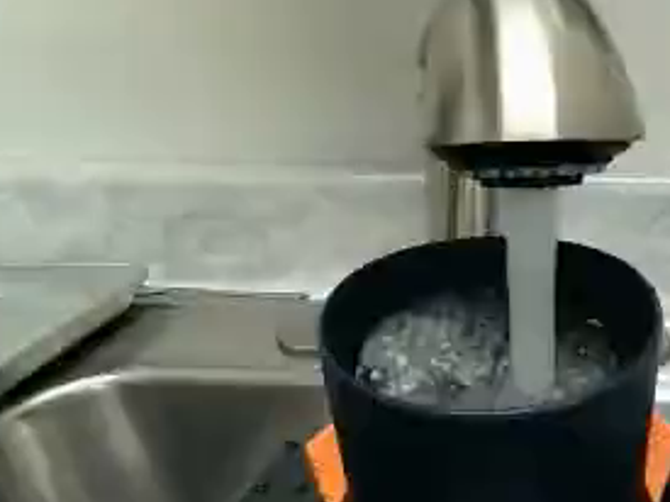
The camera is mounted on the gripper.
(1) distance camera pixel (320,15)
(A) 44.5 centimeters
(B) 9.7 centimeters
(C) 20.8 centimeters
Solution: A
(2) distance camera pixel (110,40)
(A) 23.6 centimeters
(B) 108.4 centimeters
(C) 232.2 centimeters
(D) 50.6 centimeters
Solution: D
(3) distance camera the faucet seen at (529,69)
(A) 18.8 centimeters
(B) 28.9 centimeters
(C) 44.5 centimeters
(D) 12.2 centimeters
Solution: D
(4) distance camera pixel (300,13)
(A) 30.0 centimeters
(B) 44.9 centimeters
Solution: B
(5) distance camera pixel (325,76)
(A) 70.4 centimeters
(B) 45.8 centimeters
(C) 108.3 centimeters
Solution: B
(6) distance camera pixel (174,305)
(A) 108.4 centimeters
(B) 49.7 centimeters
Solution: B
